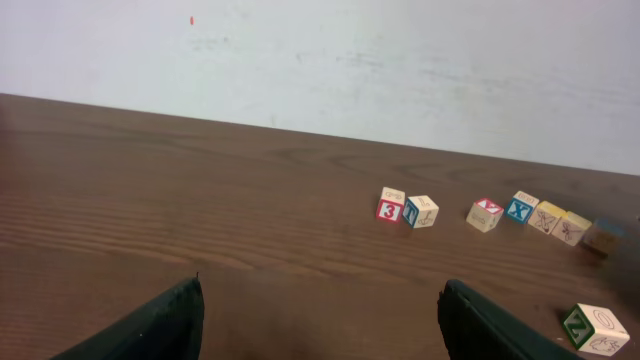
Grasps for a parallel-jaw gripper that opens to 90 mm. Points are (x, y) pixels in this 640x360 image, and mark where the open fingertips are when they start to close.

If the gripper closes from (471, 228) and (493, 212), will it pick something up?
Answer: Yes

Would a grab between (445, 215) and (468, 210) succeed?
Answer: No

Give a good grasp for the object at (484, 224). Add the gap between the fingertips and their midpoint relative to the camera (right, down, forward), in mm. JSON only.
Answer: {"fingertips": [[463, 207], [495, 236]], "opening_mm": 61, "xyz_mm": [206, 54, 428]}

